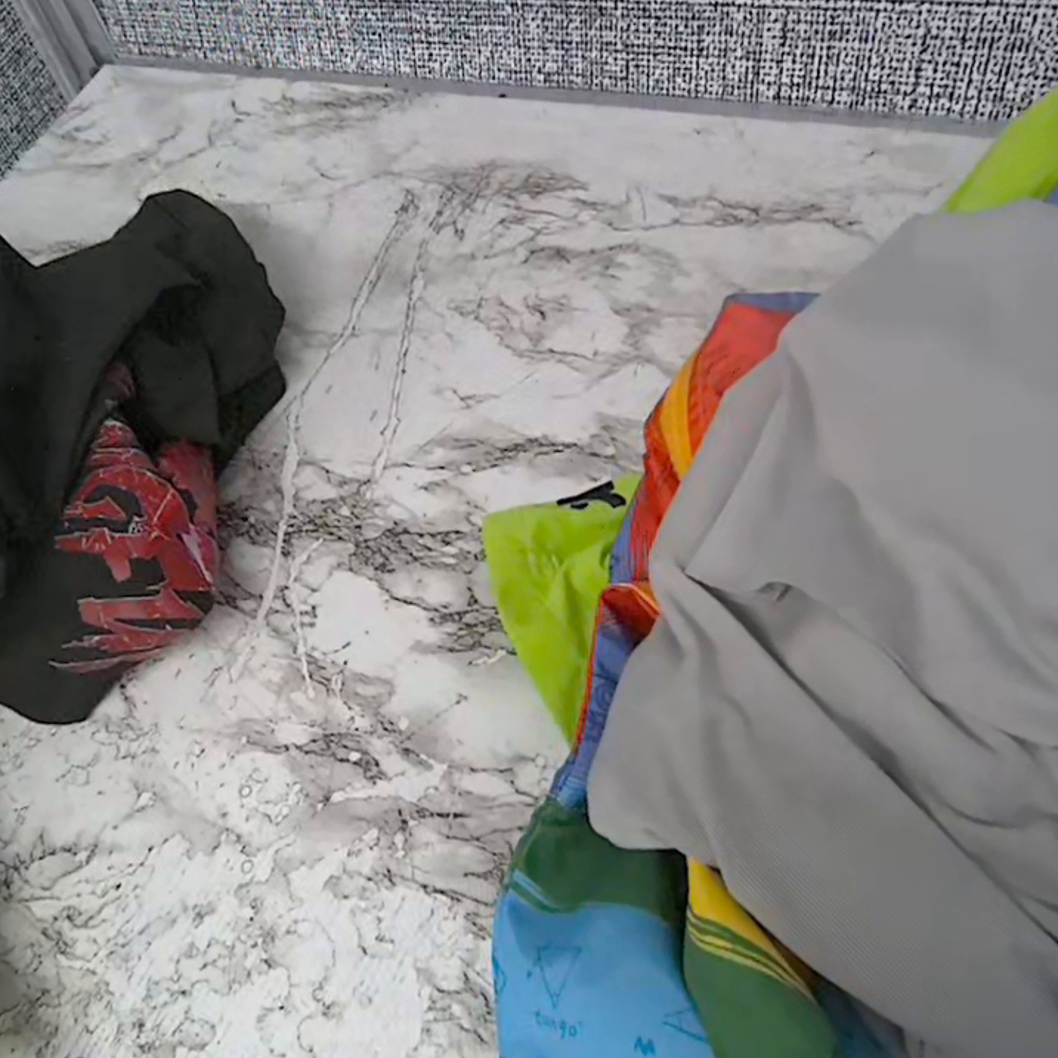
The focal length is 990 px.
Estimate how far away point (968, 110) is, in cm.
51.2
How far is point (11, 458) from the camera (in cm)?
43.0
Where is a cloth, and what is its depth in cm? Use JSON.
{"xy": [99, 367], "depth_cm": 43.1}
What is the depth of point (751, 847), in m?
0.267
